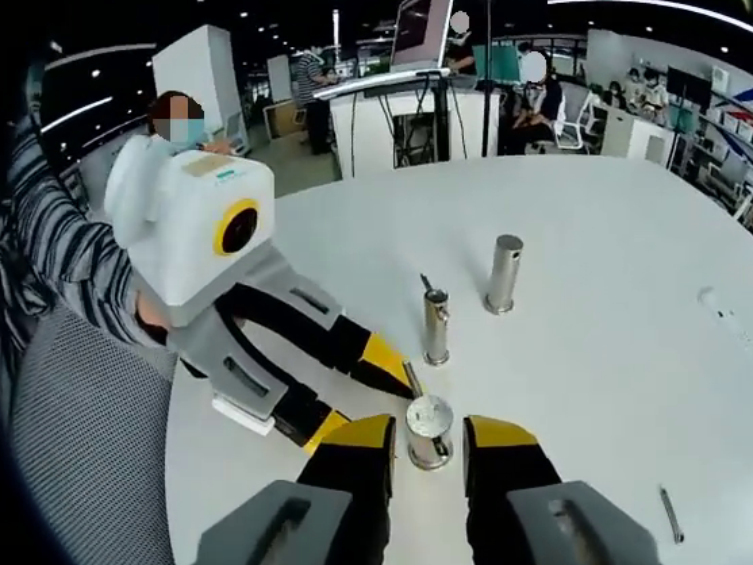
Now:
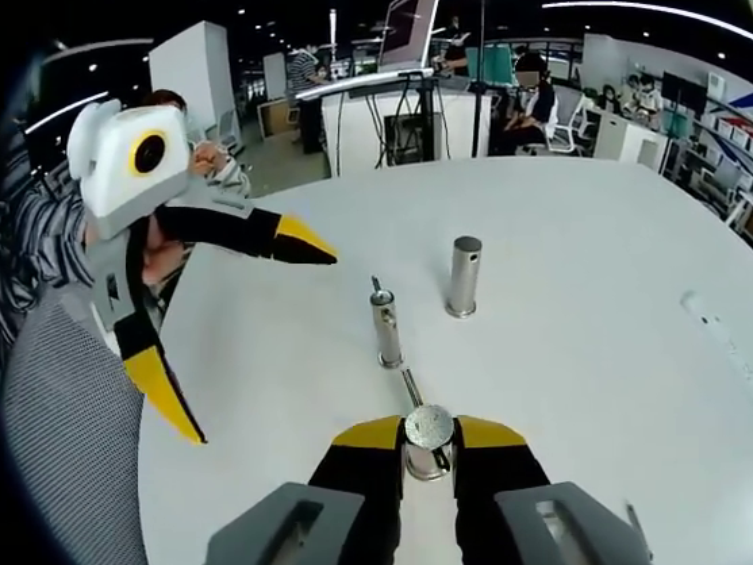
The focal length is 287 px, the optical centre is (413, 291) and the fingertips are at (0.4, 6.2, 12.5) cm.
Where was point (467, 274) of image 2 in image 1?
[508, 272]
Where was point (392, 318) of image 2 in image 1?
[446, 315]
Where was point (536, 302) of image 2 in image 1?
[568, 298]
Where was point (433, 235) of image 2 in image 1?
[462, 233]
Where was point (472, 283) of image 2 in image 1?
[512, 280]
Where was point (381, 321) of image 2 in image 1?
[435, 318]
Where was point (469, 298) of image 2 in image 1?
[508, 295]
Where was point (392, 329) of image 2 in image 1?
[443, 326]
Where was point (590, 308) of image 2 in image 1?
[617, 304]
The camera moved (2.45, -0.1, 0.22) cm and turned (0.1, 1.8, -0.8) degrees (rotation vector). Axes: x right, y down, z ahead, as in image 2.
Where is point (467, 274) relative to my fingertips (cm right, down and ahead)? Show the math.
Same point in image 1: (508, 272)
Lens distortion: too large to triangulate
Depth ≈ 19.8 cm
Right of the camera = (x − centre x) × depth ÷ focal length = (467 − 413) × 19.8 ÷ 287 = 3.7 cm
Down from the camera = (y − centre y) × depth ÷ focal length = (274 − 291) × 19.8 ÷ 287 = -1.2 cm
From the fingertips = (right, down, depth) − fingertips = (3.7, -1.2, 19.8) − (0.4, 6.2, 12.5) = (3.3, -7.4, 7.3) cm
Between the fingers? no
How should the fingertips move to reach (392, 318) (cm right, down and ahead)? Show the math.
Same point in image 1: (446, 315)
Lens distortion: small
Corrected for the turn = (446, 315) rotated by (-0.1, -1.8, 0.8) degrees = (437, 316)
Disparity in x = 437 − 392 = 45 px
Pixels from centre = 437 − 413 = 24 px
Depth = (focal length × move right − pixels from centre × move ahead) ÷ disparity = (287 × 2.45 − 24 × 0.22) ÷ 45 = (703.15 − 5.28) ÷ 45 = 697.87 ÷ 45 = 15.5 cm
Right of the camera = (x − centre x) × depth ÷ focal length = (392 − 413) × 15.5 ÷ 287 = -1.1 cm
Down from the camera = (y − centre y) × depth ÷ focal length = (318 − 291) × 15.5 ÷ 287 = 1.5 cm
From the fingertips = (right, down, depth) − fingertips = (-1.1, 1.5, 15.5) − (0.4, 6.2, 12.5) = (-1.5, -4.7, 3.0) cm
Between the fingers? no
